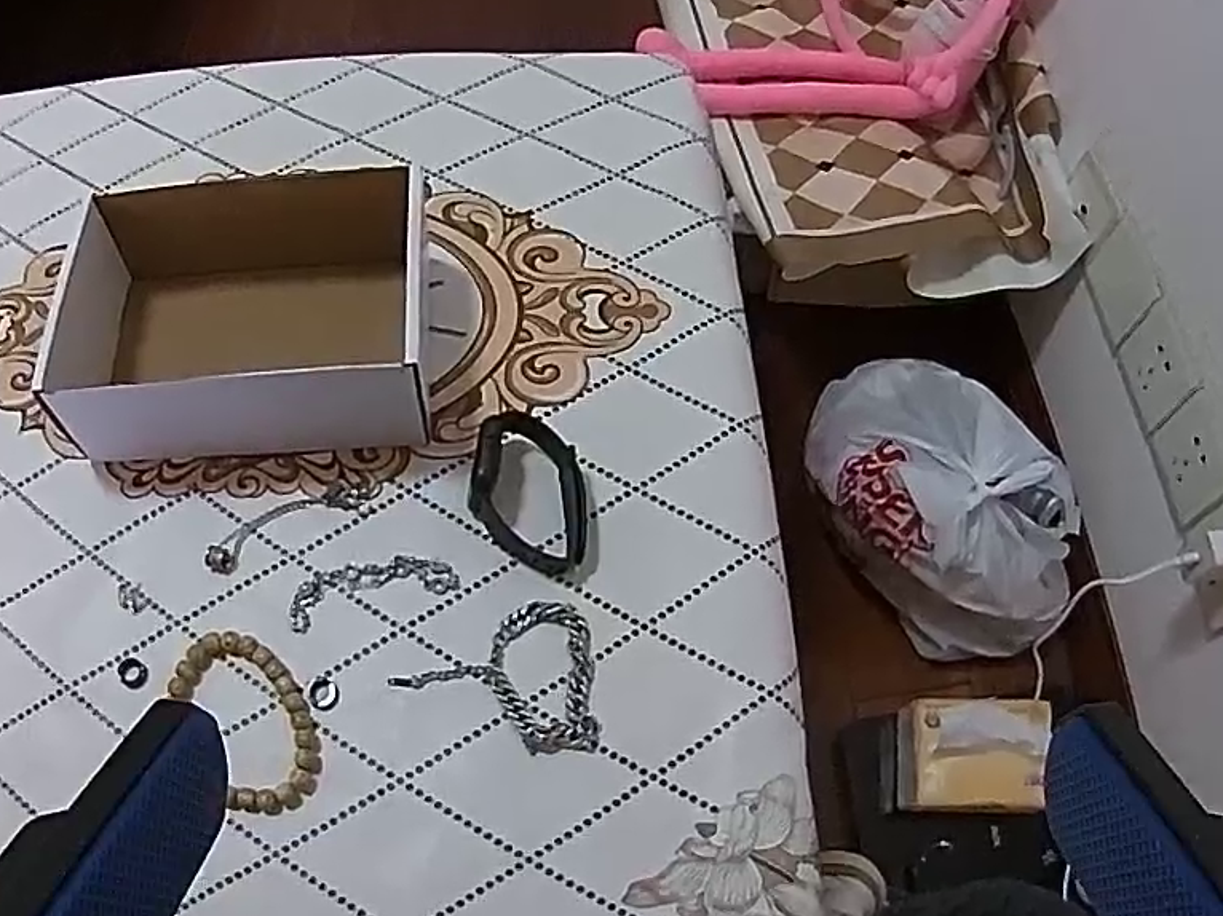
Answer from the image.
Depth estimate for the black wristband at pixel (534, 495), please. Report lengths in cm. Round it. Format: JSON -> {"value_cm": 46}
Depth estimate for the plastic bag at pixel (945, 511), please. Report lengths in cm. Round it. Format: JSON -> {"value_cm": 77}
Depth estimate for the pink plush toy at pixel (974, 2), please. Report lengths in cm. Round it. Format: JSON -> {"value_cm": 84}
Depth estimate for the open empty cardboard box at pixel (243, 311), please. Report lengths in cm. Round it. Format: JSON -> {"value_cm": 49}
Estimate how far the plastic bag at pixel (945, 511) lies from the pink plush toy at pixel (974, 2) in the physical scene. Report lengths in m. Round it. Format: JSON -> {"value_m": 0.48}
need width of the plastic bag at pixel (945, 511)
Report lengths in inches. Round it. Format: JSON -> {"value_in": 8}
